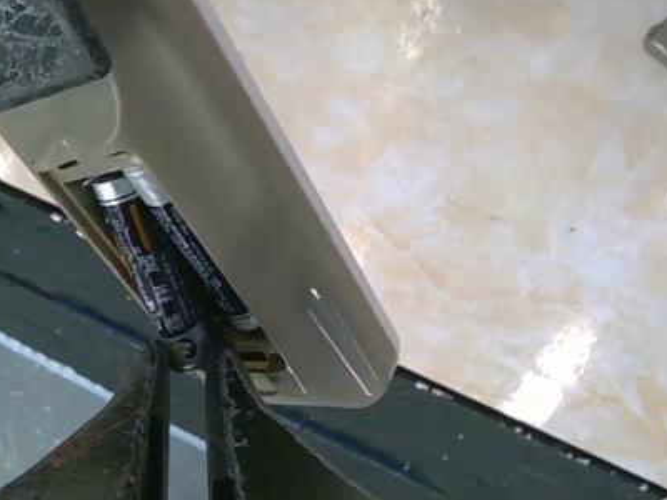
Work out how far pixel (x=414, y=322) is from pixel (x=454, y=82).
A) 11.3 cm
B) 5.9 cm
A)

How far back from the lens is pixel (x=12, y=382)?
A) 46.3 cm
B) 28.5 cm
A)

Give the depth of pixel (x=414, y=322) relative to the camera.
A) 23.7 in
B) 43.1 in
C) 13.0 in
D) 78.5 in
C)

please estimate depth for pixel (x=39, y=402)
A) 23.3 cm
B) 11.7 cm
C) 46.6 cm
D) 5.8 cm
C)

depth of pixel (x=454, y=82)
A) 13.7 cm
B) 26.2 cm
B)

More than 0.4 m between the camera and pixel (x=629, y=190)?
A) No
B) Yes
A)

